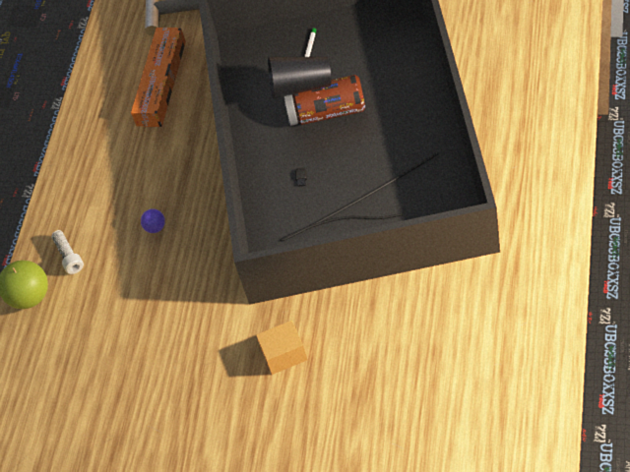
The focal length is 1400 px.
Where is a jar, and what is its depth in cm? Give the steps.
Location: (326, 101)
Edges: (285, 108), (361, 92)
Size in pixels = √((361 - 285)² + (108 - 92)²) = 78 px
True size ≈ 13.0 cm
Depth = focal length · true size / size in pixels = 1400 · 13.0 / 78 = 233.3 cm
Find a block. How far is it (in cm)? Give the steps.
Location: (282, 347)
Edges: (274, 327), (290, 366)
Size in pixels = √((290 - 274)² + (366 - 327)²) = 42 px
True size ≈ 6.4 cm
Depth = focal length · true size / size in pixels = 1400 · 6.4 / 42 = 213.3 cm
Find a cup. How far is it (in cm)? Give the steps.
Location: (297, 75)
Edges: (269, 78), (329, 72)
Size in pixels = √((329 - 269)² + (78 - 72)²) = 60 px
True size ≈ 10.2 cm
Depth = focal length · true size / size in pixels = 1400 · 10.2 / 60 = 238.0 cm
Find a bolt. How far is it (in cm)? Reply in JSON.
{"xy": [67, 254], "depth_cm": 227.9}
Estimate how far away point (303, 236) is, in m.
2.255
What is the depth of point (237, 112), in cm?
242.7
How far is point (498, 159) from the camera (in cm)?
228.7
